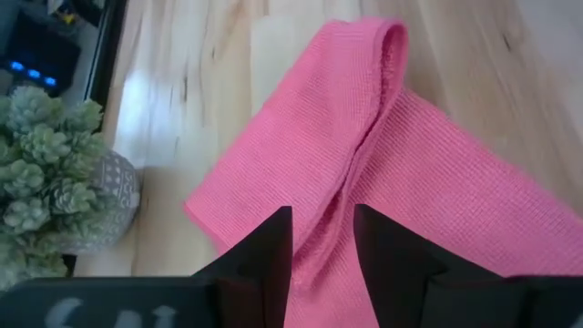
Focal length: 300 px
(1) Judging by the photo, is the plant seen at [56, 208] left of the gripper fingertips or right of them?
A) right
B) left
Solution: B) left
(2) which way does the pink towel seen at [344, 144] need to move to get to the plant seen at [56, 208]? left or right?
A) left
B) right
Solution: A) left
(3) If someone slid the plant seen at [56, 208] over to the pink towel seen at [344, 144], would it travel up or down in the frame?
A) down
B) up
Solution: B) up
